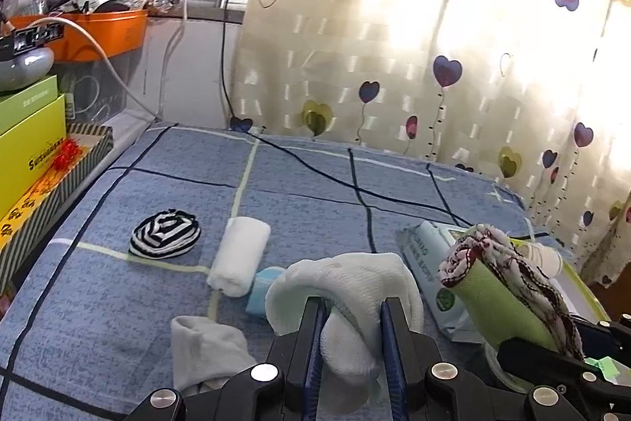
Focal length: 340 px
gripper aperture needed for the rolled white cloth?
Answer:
4.2 cm
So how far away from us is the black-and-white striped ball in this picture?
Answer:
28.9 cm
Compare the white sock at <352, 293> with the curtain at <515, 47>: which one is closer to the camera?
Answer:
the white sock
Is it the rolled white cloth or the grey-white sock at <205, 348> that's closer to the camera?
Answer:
the grey-white sock
